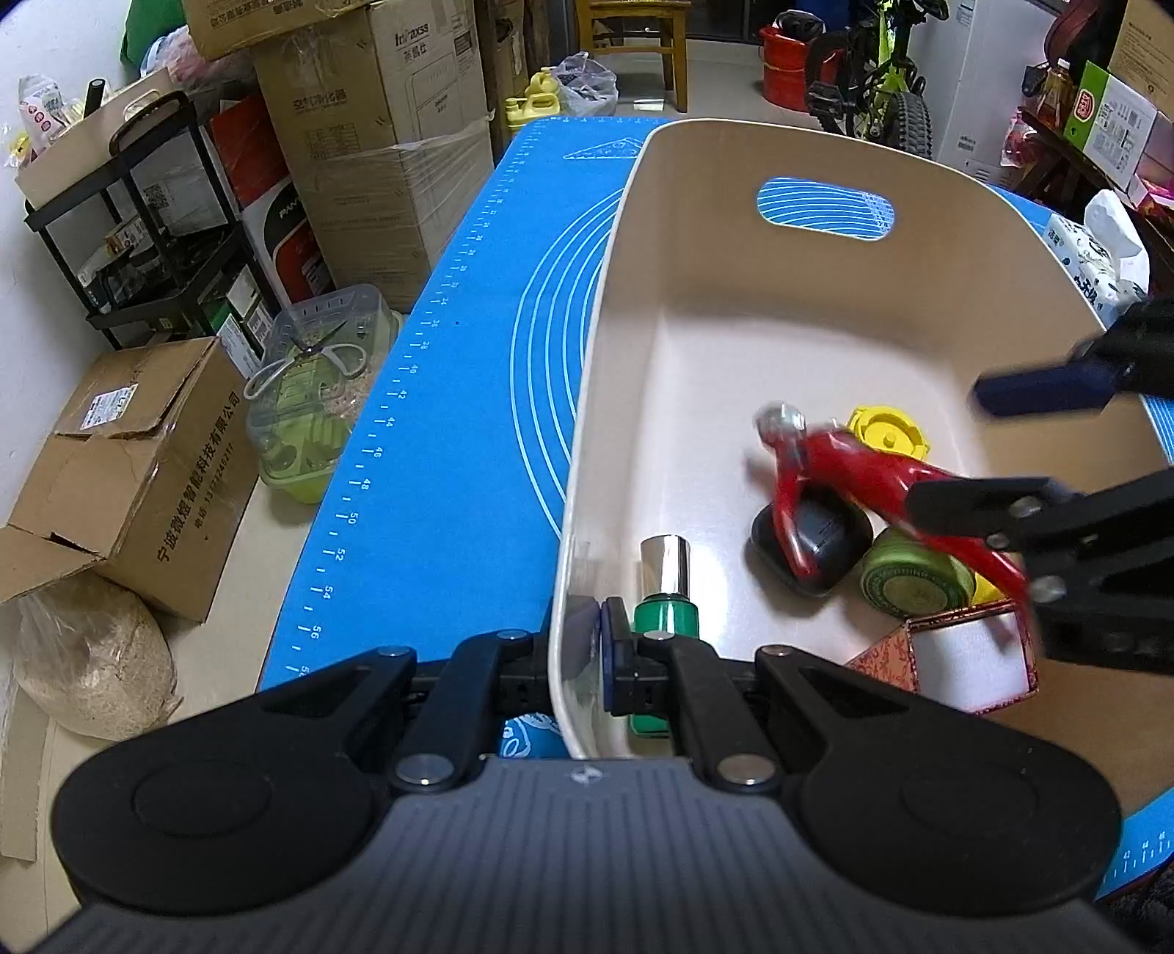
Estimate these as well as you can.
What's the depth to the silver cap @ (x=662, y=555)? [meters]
about 0.210 meters
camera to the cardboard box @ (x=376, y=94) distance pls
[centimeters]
about 63.7 centimeters
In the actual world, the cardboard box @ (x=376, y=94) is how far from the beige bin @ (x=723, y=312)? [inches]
about 28.1 inches
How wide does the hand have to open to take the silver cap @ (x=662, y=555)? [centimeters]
about 1.8 centimeters
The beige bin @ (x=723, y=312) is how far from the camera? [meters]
about 0.310 meters
